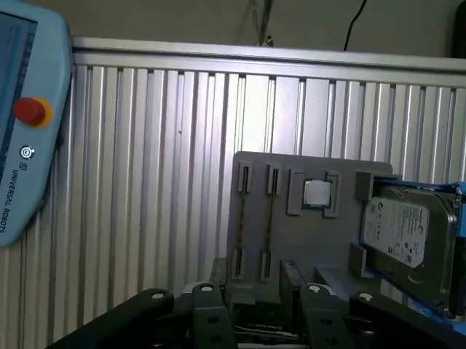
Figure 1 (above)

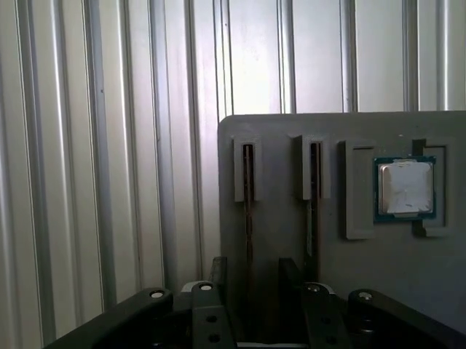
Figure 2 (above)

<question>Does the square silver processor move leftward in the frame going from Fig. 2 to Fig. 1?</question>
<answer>Yes.</answer>
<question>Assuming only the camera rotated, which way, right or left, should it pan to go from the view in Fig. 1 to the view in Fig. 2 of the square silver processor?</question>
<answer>Left.</answer>
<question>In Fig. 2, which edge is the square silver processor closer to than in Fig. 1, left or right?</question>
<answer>Right.</answer>
